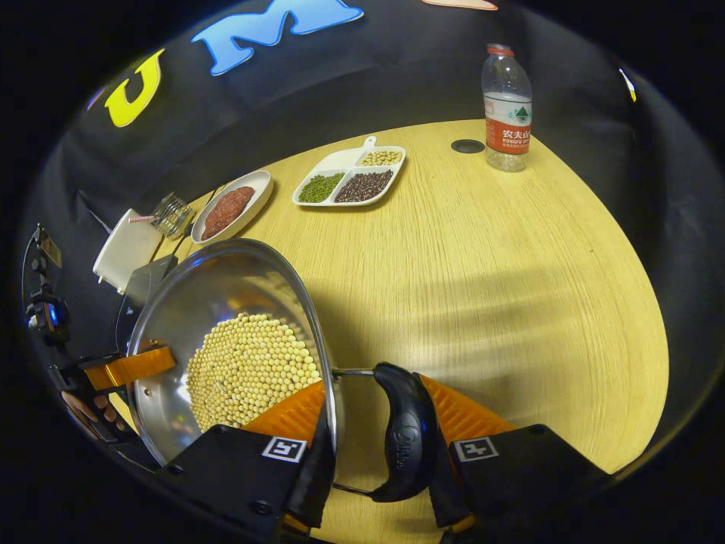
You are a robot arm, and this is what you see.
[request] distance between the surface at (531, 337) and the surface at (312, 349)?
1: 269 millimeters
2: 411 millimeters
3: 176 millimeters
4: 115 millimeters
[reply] 3
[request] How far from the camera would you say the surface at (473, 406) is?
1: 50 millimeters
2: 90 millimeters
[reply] 2
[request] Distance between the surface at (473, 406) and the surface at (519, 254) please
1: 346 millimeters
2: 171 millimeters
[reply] 2
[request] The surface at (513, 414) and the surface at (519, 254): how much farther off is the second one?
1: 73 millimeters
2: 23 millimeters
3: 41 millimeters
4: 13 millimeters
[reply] 1
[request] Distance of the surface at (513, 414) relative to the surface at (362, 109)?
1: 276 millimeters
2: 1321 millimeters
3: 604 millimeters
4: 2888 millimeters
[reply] 3
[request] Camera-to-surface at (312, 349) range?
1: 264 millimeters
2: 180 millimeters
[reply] 2
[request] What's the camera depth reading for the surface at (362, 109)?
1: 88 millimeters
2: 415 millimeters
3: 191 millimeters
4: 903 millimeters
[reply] 2
